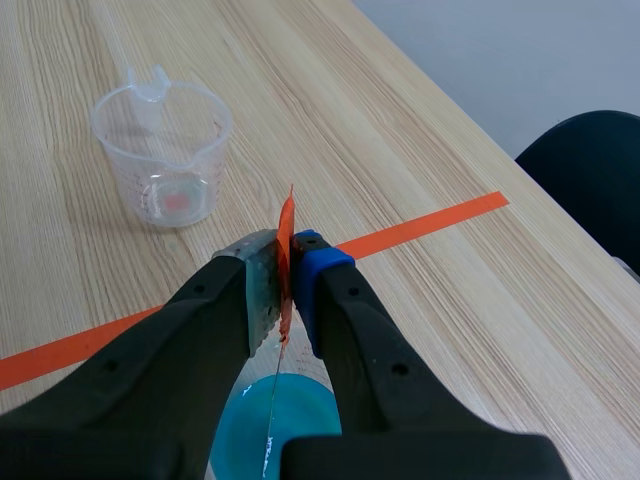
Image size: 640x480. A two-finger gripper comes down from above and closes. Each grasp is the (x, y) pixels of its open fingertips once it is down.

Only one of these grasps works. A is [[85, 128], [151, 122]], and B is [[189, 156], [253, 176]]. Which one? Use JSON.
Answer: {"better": "B", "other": "finger_hits_object"}

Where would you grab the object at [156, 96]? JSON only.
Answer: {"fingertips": [[67, 149], [151, 144]]}

